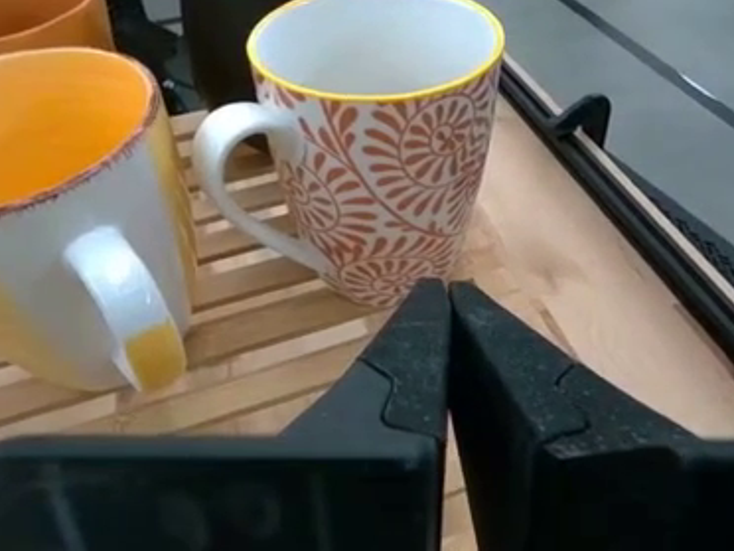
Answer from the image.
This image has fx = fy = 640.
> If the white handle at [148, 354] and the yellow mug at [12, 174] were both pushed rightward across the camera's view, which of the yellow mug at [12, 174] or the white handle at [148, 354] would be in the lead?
The white handle
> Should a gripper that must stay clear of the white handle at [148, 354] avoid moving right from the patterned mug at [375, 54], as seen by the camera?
No
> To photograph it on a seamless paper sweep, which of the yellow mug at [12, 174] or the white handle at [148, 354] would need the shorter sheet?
The white handle
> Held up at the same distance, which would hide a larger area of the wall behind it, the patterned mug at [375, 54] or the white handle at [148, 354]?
The patterned mug
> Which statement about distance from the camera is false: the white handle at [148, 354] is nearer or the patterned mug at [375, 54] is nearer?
The patterned mug is nearer
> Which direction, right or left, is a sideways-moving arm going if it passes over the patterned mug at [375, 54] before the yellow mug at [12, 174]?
Left
